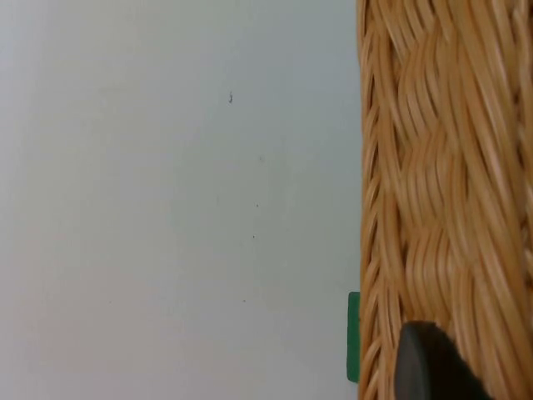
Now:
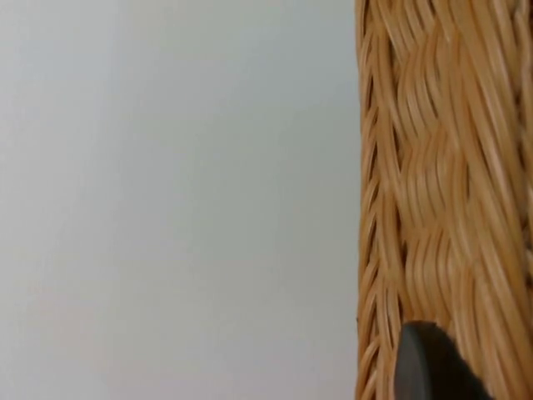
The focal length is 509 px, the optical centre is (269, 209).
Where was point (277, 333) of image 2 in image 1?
out of view
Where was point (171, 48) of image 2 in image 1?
out of view
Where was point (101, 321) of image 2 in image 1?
out of view
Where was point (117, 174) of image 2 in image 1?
out of view
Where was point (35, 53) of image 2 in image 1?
out of view
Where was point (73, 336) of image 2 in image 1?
out of view
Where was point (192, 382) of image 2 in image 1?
out of view
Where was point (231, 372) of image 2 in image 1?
out of view
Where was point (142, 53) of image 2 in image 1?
out of view
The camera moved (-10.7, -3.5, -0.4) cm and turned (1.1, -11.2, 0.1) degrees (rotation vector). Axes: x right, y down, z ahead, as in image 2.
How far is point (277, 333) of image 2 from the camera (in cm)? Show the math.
In image 1: out of view, so can't triangulate
Depth by eye: about 24.0 cm
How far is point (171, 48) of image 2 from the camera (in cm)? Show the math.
In image 1: out of view, so can't triangulate
Depth by eye: about 25.5 cm
